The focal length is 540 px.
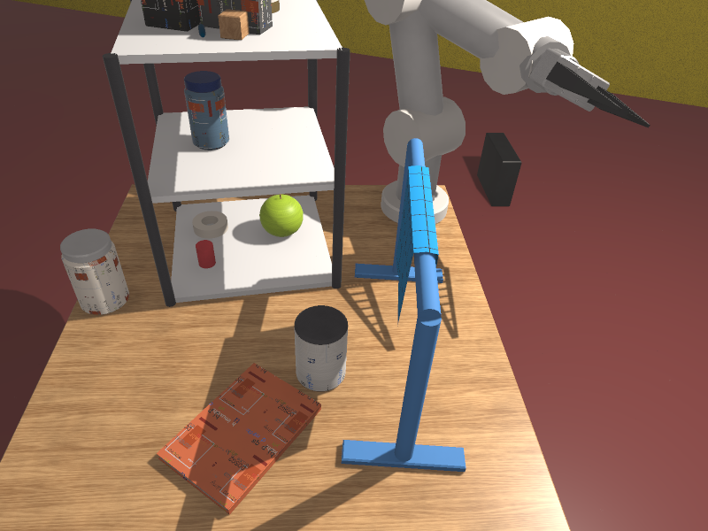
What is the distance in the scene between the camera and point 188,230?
1045 mm

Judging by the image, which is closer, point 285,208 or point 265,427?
point 265,427

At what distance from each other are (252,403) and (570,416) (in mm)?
1173

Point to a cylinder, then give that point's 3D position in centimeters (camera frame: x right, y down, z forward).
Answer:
(205, 254), at (-26.0, -1.9, 94.1)

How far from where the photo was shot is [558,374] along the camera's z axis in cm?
170.1

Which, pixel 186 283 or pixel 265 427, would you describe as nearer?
pixel 265 427

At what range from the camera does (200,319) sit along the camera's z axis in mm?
880

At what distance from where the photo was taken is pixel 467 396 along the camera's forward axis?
78.6 centimetres

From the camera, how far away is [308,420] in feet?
2.40

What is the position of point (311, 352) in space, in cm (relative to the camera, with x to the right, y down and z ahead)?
(-5.8, 11.8, 72.3)

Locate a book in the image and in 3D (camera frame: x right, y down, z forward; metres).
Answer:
(239, 436), at (-0.151, 0.225, 0.704)

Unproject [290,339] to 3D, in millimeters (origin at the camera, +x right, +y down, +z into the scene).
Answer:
(-101, 118, 855)

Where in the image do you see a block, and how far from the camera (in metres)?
[234, 24], 0.690 metres

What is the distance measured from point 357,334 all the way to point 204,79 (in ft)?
1.52

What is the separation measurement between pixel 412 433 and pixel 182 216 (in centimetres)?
67.2

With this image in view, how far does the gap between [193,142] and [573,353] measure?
1.42 metres

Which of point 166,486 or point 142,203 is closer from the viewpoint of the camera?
point 166,486

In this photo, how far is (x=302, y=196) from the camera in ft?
3.79

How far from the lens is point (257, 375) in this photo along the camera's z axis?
0.78 meters

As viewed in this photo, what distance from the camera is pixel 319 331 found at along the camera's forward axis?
28.43 inches
